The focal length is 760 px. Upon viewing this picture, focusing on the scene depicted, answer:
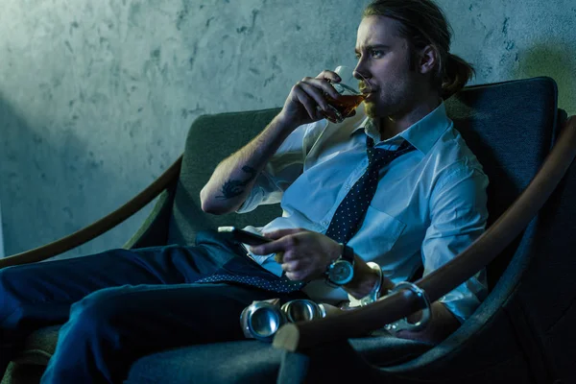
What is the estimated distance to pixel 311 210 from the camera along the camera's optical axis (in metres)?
1.75

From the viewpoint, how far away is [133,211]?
2.31 m

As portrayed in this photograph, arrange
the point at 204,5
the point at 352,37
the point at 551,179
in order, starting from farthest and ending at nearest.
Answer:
the point at 204,5, the point at 352,37, the point at 551,179

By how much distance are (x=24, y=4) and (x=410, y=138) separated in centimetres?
248

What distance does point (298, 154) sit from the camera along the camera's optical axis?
1.90 meters

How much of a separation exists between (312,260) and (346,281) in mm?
77

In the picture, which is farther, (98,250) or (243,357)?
(98,250)

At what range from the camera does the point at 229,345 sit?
133 centimetres

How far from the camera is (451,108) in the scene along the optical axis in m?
1.78

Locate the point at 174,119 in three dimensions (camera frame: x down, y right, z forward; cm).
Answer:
(-28, -43, 288)

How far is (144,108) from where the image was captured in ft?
9.84

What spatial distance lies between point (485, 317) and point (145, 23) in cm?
204

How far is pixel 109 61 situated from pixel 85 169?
19.6 inches

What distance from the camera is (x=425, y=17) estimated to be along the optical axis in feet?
5.68

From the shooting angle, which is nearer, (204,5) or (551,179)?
(551,179)

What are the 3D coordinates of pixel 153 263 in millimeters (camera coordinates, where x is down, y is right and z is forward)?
(172, -325, 1822)

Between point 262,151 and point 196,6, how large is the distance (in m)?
1.13

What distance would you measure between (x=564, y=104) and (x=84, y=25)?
213cm

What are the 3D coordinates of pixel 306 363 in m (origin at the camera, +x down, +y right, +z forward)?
(0.23, 0.03, 1.03)

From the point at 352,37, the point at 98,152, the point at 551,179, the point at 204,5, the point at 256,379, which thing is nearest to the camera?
the point at 256,379

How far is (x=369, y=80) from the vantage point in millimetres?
1721

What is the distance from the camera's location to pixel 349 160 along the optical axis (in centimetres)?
177
